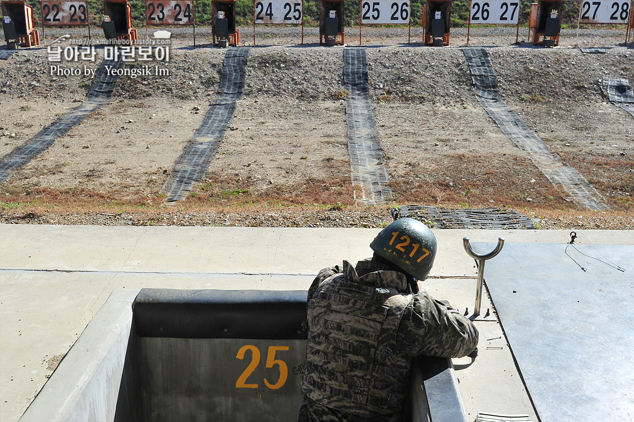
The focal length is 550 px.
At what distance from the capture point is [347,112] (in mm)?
15234

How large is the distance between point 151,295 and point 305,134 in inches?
409

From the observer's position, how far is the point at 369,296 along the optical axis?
9.21ft

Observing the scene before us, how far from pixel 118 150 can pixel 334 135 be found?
5.11 metres

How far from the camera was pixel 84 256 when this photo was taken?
6066 mm

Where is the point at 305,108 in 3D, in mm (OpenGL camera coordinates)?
(-338, 2942, -15734)

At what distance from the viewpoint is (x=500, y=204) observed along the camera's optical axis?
9133 mm

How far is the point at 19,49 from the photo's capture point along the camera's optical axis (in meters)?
19.8

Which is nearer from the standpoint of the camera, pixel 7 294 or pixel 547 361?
pixel 547 361

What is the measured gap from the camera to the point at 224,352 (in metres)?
3.80

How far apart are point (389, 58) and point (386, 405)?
16523 mm

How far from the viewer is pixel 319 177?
425 inches

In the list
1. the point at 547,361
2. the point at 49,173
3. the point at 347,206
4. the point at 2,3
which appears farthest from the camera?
the point at 2,3

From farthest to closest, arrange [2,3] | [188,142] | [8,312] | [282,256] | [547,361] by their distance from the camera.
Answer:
[2,3] → [188,142] → [282,256] → [8,312] → [547,361]

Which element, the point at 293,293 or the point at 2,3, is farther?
the point at 2,3

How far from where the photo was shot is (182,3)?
21.9 m

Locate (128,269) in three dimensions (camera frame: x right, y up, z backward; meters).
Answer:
(-1.98, -0.62, -5.75)

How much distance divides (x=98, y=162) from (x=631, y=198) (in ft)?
34.3

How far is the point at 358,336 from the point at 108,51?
18958 mm

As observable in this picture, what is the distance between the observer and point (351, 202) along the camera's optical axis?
9.39 meters

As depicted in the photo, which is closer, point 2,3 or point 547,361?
point 547,361

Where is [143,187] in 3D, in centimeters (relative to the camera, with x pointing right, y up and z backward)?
(-327, 44, -1030)

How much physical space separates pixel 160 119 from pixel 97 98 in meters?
3.04
